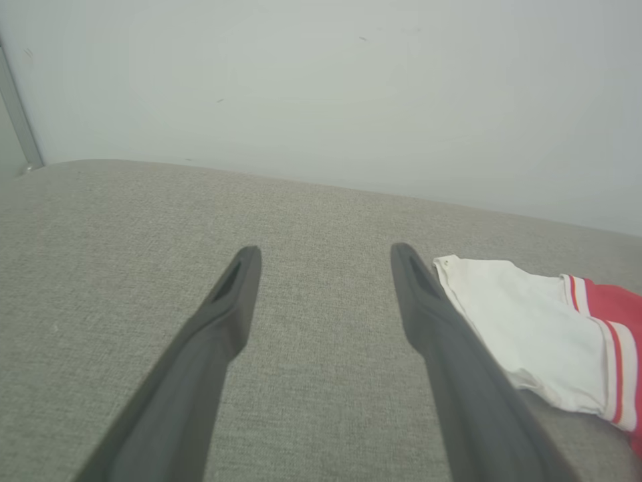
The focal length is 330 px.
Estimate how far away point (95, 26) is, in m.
0.469
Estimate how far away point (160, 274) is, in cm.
24.1
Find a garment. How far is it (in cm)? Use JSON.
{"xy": [591, 343], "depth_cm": 20.4}
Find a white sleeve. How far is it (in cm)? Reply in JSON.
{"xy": [544, 340], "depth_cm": 22.1}
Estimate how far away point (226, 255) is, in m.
0.265
